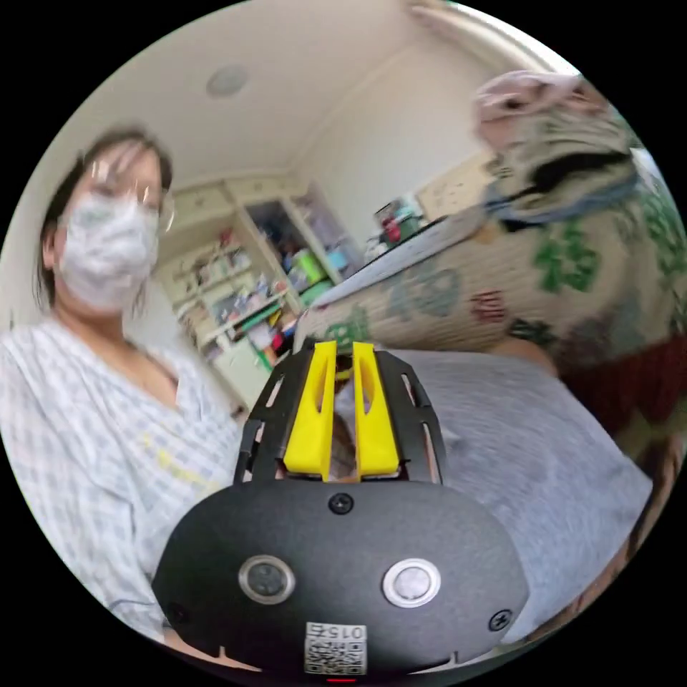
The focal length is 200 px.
Q: Estimate depth: the spot at (322,322). Answer in a sentence.
A: The z-distance from the camera to the spot at (322,322) is 46.1 cm.
Q: Between the spot at (322,322) and the spot at (320,319), what's the distance? Answer in a sentence.
A: The direct distance between the spot at (322,322) and the spot at (320,319) works out to 1.1 cm.
Q: Depth reading at the spot at (346,308)? Answer in a sentence.
A: Relative to the camera, the spot at (346,308) sits at a depth of 41.0 cm.
